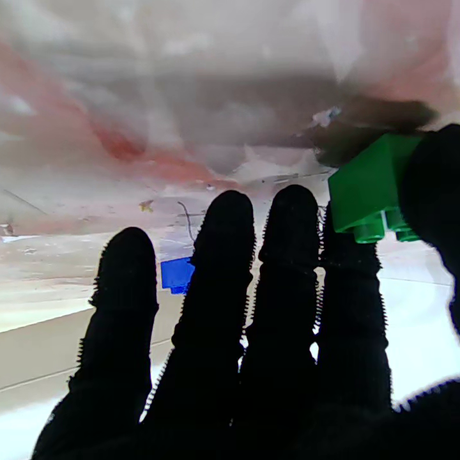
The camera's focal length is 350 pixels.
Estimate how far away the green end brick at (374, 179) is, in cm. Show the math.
Actual span: about 3.0 cm
Edges: (373, 242), (375, 141)
Span in pixels = sqrt((375 - 373)^2 + (242 - 141)^2) = 101 px
Distance = focal length * actual span / span in pixels = 350 * 3.0 / 101 = 10.4 cm
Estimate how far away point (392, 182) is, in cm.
8.9
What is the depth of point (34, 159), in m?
0.088
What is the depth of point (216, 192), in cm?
12.0
